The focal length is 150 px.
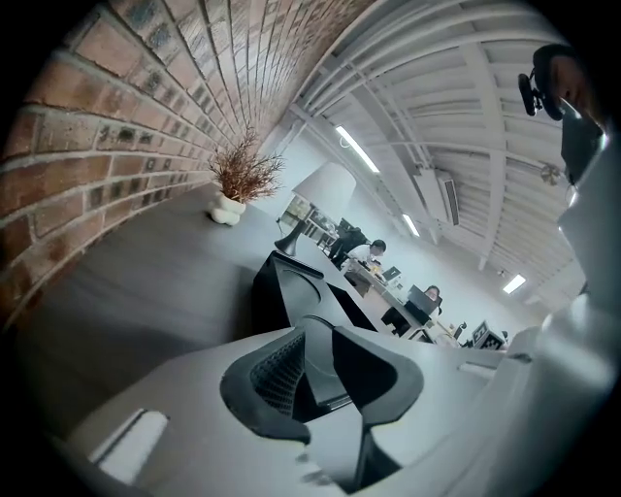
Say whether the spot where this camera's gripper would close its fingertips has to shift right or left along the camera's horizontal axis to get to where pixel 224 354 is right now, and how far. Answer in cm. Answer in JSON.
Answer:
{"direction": "left", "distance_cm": 5.5}

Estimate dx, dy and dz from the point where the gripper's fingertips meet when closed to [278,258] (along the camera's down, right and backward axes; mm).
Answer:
(-37, -74, -161)

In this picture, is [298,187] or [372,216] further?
[372,216]

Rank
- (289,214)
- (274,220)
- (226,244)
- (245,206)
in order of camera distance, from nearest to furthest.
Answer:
(226,244) < (245,206) < (274,220) < (289,214)

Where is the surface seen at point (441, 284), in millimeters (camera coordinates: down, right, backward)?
(908, 3281, -3039)

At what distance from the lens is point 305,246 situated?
2.740 feet

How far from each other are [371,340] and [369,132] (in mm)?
3179

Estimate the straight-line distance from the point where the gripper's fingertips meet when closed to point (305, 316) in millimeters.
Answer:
77

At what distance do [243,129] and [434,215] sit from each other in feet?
12.548

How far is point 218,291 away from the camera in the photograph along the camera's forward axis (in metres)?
0.211

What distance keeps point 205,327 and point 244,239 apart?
31.4 centimetres

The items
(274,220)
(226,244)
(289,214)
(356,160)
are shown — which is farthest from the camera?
(289,214)

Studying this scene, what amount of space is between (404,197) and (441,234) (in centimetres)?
167.0

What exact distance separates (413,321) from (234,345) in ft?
5.134

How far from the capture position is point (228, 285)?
0.235m

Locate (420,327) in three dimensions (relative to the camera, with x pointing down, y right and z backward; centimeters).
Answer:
(71.6, 98.0, -107.9)

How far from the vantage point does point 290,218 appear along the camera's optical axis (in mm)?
3915

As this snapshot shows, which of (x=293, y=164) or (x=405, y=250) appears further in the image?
(x=405, y=250)

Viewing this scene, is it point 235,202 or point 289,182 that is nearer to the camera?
point 235,202

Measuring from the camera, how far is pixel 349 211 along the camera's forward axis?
389.6 centimetres

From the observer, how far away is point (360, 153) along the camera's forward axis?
7.881 feet

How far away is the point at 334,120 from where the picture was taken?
2.399 meters

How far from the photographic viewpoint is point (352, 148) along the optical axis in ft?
8.992

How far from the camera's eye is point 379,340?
0.077 metres

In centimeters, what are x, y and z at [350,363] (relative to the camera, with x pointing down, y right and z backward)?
(7.0, 2.3, -7.5)

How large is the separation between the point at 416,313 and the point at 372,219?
3389mm

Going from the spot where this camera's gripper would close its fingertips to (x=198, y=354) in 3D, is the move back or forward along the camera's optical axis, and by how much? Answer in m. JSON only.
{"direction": "back", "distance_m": 0.055}
